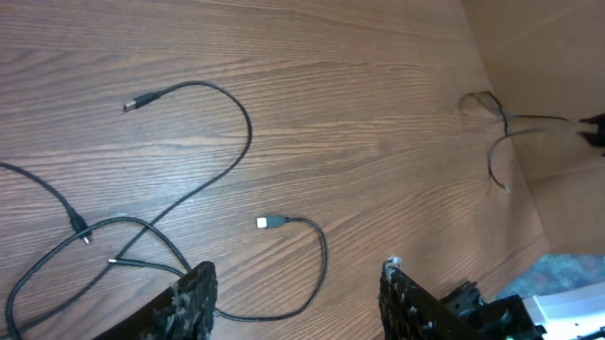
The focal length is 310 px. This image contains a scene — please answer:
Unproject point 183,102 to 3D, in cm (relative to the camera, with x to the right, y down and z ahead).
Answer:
(-16.3, -9.3, 41.7)

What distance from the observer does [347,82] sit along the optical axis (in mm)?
589

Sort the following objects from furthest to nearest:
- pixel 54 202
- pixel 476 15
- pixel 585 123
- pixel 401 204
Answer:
pixel 476 15, pixel 585 123, pixel 401 204, pixel 54 202

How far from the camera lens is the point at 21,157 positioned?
0.315 metres

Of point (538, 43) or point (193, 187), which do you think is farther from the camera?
point (538, 43)

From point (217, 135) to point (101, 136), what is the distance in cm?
13.8

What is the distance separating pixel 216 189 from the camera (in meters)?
0.411

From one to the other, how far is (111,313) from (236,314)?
13.9 cm

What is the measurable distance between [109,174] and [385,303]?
362 mm

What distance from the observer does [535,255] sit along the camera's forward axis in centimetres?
80.0

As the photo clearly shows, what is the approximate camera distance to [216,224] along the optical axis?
0.400 metres

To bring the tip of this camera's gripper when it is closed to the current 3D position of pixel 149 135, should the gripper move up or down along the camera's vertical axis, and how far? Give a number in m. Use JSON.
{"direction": "up", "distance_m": 0.078}

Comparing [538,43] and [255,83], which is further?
[538,43]

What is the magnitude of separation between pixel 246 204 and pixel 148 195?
123 mm

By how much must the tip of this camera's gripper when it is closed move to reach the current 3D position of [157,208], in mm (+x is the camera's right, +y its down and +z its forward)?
(-175, 12, 274)

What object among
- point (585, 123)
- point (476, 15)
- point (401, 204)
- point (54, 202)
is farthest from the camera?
point (476, 15)

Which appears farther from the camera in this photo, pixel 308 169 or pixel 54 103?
pixel 308 169

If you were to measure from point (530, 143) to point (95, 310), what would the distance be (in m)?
1.025

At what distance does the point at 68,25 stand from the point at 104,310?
334 mm

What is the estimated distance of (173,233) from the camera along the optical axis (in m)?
0.371

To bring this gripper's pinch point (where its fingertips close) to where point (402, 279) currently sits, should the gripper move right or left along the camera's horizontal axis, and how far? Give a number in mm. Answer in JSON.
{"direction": "right", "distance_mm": 27}

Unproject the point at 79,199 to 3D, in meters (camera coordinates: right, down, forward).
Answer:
(-0.244, 0.032, 0.331)

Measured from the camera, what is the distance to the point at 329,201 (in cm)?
50.1

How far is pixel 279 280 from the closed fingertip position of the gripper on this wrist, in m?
0.352

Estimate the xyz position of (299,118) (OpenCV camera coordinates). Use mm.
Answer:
(-7, -86, 511)

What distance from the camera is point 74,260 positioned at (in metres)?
0.317

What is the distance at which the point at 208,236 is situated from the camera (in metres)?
0.392
